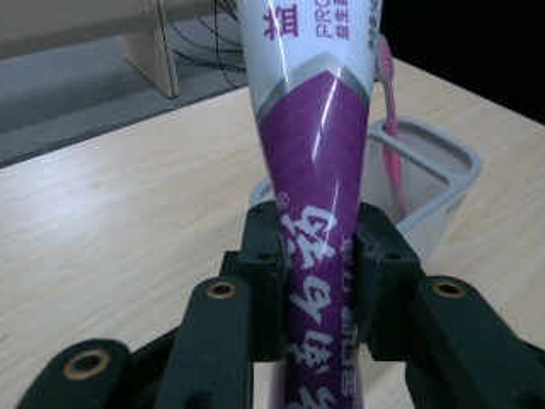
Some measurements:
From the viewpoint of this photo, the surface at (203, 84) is one hundred eighty-seven centimetres away.
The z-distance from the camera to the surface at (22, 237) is thirty-three centimetres.
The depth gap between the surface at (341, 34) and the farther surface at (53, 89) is one hundred seventy-three centimetres.
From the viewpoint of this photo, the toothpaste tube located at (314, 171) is eight centimetres away.
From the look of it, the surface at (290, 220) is eight centimetres from the camera.
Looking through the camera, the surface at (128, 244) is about thirty-three centimetres away.
